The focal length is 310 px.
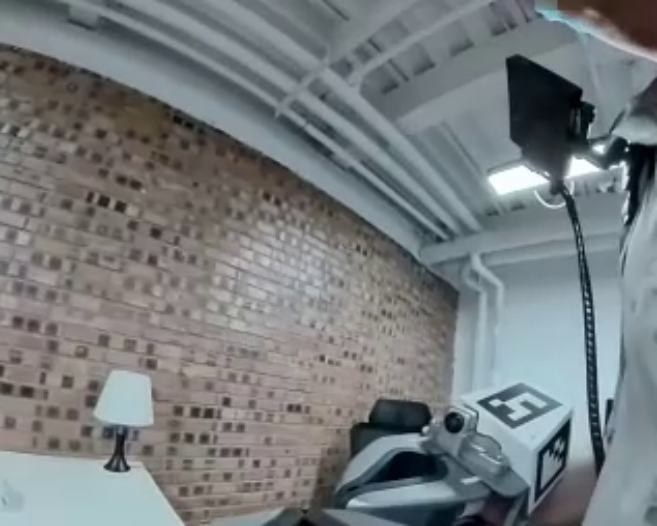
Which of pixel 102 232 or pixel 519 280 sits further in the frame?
pixel 519 280

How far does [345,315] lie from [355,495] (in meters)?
1.754

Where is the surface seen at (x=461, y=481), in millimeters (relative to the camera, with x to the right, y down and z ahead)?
(93, 138, 166)

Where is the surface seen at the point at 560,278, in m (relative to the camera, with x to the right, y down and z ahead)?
(1.972, 0.022, 2.434)

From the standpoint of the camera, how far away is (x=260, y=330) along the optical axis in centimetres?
145.7

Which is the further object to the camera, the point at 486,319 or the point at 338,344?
the point at 486,319

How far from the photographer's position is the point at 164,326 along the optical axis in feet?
3.770

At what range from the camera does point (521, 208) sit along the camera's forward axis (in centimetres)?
271.6

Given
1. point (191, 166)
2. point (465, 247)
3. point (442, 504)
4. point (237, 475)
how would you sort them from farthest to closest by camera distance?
point (465, 247), point (191, 166), point (237, 475), point (442, 504)

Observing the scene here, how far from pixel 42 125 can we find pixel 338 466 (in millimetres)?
2265

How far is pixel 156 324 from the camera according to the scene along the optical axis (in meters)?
1.128

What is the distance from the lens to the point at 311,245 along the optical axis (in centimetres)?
182.7

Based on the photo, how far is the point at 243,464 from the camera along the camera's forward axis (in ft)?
3.958

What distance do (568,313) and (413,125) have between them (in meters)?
1.911

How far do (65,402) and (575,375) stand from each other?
3164 millimetres

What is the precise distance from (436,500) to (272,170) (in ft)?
5.786

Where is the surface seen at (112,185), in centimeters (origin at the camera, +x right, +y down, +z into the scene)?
(-84.8, -36.2, 114.4)

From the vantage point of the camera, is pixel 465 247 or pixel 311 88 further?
pixel 465 247

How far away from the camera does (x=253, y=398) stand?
52.82 inches

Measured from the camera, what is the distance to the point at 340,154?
1856 millimetres

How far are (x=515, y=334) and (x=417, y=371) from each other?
0.922 m

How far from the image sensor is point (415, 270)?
2.589 meters

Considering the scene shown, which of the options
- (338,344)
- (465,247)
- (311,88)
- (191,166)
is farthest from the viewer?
(465,247)
